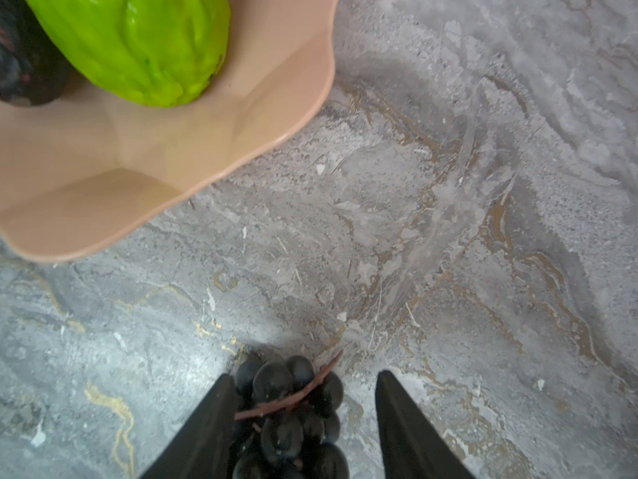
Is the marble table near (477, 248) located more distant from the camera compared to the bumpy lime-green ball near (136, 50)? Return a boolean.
true
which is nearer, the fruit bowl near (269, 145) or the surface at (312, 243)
the fruit bowl near (269, 145)
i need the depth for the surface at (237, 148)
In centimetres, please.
10.6 centimetres
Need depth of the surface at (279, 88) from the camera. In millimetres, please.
111 millimetres
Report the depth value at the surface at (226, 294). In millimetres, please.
158 millimetres
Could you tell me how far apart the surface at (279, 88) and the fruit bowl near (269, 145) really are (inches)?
1.2 inches
